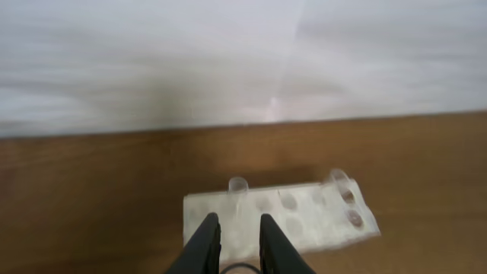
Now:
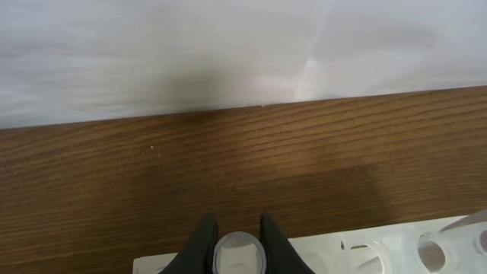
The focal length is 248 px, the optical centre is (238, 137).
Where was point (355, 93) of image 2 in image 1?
[305, 118]
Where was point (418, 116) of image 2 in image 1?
[344, 134]
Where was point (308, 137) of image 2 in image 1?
[273, 146]
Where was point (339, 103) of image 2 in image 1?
[295, 125]
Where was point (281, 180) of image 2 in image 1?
[254, 172]
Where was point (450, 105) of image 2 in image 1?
[365, 128]
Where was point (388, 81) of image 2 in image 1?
[325, 111]
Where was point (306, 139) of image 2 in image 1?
[271, 147]
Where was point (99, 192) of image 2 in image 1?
[138, 178]
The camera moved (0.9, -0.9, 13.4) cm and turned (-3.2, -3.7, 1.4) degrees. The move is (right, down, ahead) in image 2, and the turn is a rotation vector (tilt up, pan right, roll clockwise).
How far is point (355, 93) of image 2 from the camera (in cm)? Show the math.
Same point in image 1: (305, 118)
Lens distortion: small
Without the rotation = (305, 118) rotated by (3.2, 3.7, -1.4) degrees = (322, 102)
Shift in x = 322 - 355 = -33 px
Pixels from centre = 322 - 238 = 84 px
Depth = (focal length * move right - pixels from centre * move ahead) / shift = (248 * 0.9 - 84 * 13.4) / (-33) = (223.2 - 1125.6) / (-33) = -902.4 / (-33) = 27.3 cm
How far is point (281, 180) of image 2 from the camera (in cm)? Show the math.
Same point in image 1: (254, 172)
Lens distortion: small
Without the rotation = (254, 172) rotated by (3.2, 3.7, -1.4) degrees = (271, 158)
Shift in y = 158 - 180 = -22 px
Pixels from centre = 158 - 137 = 21 px
Depth = (focal length * move down - pixels from centre * move ahead) / shift = (248 * (-0.9) - 21 * 13.4) / (-22) = (-223.2 - 281.4) / (-22) = -504.6 / (-22) = 22.9 cm
